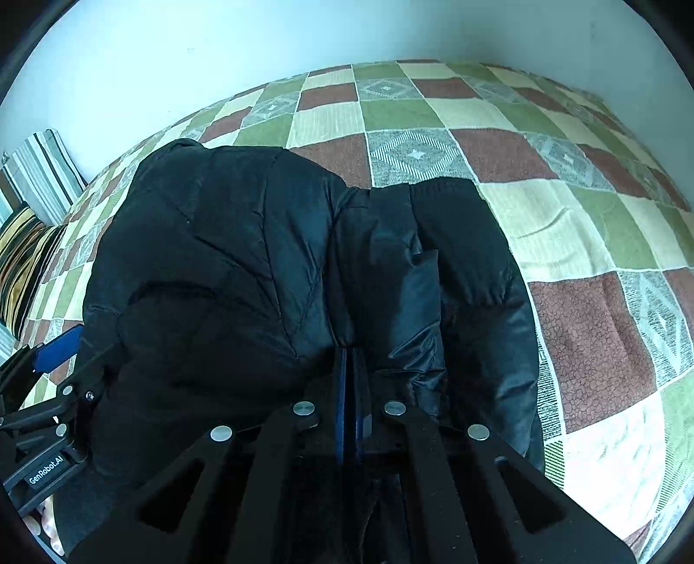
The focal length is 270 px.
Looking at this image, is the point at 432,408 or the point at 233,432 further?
the point at 432,408

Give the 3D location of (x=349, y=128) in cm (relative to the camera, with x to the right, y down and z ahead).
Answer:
(-0.3, -19.5, 27.9)

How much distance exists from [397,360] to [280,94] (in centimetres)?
52.1

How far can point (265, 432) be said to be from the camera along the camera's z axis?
0.205 ft

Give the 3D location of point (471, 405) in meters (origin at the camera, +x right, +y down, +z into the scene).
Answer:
(0.049, 0.047, 0.093)

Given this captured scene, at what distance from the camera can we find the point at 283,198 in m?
0.116

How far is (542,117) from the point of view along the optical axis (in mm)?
259

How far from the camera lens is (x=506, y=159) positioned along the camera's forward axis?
21.4 centimetres

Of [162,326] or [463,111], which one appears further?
[463,111]

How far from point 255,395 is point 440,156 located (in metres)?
0.253

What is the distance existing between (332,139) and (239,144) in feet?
0.490

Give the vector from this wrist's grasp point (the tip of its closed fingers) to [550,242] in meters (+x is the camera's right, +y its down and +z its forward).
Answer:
(0.152, -0.073, 0.032)

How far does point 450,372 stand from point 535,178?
0.217 meters

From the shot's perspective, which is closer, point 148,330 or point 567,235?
point 148,330

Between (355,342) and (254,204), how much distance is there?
7.8 centimetres

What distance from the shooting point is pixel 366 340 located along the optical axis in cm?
10.9

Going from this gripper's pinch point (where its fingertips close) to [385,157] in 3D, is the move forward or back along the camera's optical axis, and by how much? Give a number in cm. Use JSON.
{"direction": "forward", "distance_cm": 10.9}

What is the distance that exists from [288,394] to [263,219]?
0.078 m

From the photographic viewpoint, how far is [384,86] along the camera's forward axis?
1.124ft

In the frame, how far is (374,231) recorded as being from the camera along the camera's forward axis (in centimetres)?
11.3

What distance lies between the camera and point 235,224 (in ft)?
0.371

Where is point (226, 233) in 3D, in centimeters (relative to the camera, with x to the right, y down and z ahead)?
(-5.9, -2.7, 11.3)

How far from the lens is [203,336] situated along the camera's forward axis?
10.5 centimetres

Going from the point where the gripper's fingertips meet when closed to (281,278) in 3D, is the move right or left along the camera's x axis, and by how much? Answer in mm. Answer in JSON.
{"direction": "left", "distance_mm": 32}

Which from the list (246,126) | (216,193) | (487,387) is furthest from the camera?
(246,126)

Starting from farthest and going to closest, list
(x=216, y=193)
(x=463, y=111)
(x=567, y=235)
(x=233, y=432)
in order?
(x=463, y=111)
(x=567, y=235)
(x=216, y=193)
(x=233, y=432)

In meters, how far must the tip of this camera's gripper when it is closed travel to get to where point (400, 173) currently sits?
0.175
